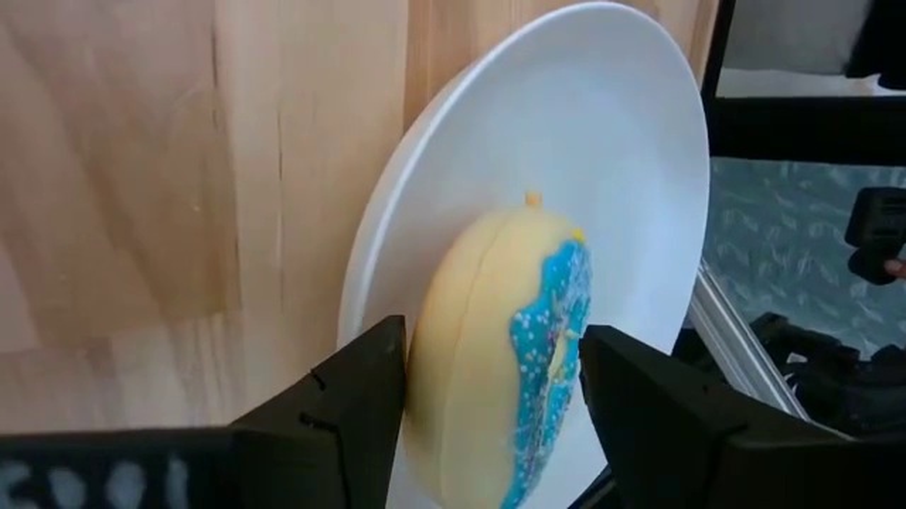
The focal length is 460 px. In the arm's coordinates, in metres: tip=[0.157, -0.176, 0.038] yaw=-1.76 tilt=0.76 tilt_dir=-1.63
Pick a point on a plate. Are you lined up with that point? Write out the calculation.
Plate: at (622, 168)
Where the gripper would land if lowered straight down: (499, 338)
Error right in the image ≈ 0.106 m
Error up in the image ≈ 0.033 m
Image right, in the arm's axes = (cos(yaw), sin(yaw)) = (cos(-1.76), sin(-1.76)) = (-0.188, -0.982)
Image up, in the arm's axes = (-sin(yaw), cos(yaw)) = (0.982, -0.188)
Move = error right · image right + error up · image up = 0.106 · (-0.188, -0.982) + 0.033 · (0.982, -0.188) = (0.012, -0.110) m
Target = tip + move = (0.157, -0.176) + (0.012, -0.110) = (0.169, -0.286) m
Length of the move = √(0.012² + (-0.110)²) = 0.111 m
Lined up (within 0.02 m)? 0.111 ≥ 0.02, so no
